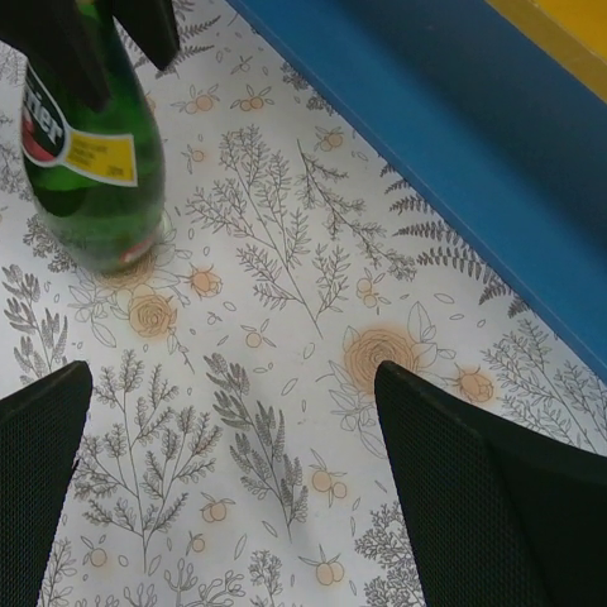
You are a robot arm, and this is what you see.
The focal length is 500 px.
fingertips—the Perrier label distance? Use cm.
11
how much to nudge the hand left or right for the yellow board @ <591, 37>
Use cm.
right: 13
